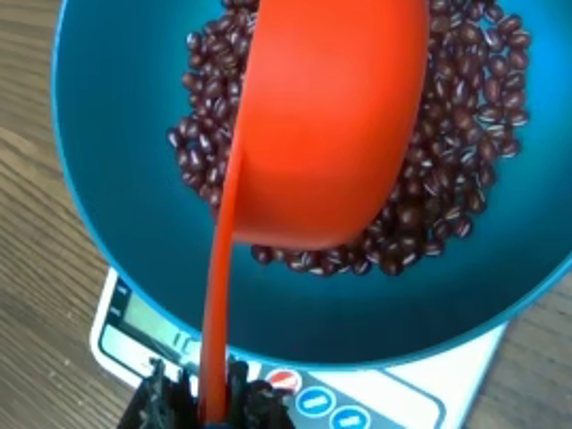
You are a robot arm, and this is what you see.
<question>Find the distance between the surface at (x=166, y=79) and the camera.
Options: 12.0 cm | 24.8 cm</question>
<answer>24.8 cm</answer>
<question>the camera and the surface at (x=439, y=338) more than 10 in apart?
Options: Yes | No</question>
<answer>No</answer>
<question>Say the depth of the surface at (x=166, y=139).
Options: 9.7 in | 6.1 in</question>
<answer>9.7 in</answer>
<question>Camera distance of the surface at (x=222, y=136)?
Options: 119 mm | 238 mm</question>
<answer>238 mm</answer>
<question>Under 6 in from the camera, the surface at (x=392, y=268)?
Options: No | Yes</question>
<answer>No</answer>
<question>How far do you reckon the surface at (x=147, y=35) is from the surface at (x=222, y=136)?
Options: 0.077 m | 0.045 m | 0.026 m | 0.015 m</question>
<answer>0.045 m</answer>
